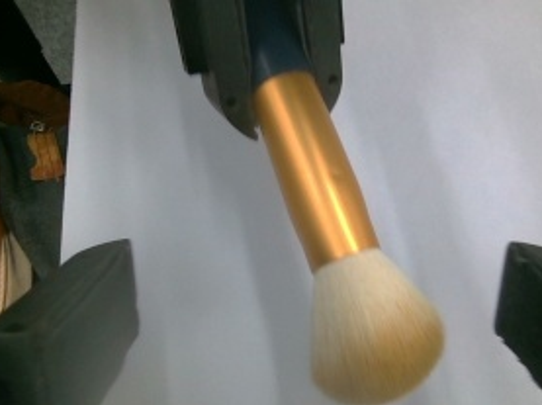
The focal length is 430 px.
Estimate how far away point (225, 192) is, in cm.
17.8
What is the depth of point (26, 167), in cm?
27.9
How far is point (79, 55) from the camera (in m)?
0.21
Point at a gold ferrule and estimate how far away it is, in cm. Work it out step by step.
Location: (316, 175)
Edge pixels: (279, 179), (345, 155)
Apparent size = sqrt((345 - 279)^2 + (179 - 155)^2) = 70 px
True size ≈ 1.6 cm
Distance from the camera = focal length * true size / apparent size = 430 * 1.6 / 70 = 9.8 cm
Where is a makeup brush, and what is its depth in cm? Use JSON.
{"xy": [376, 325], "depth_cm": 8.2}
